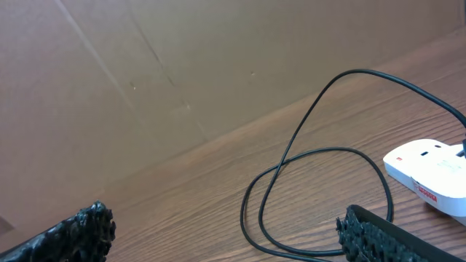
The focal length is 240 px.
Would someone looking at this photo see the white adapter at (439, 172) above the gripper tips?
yes

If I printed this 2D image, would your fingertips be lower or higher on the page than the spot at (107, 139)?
lower

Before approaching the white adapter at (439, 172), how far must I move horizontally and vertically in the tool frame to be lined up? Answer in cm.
19.0 cm to the right / 5.3 cm down

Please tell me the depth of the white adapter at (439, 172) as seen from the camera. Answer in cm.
21.4 cm

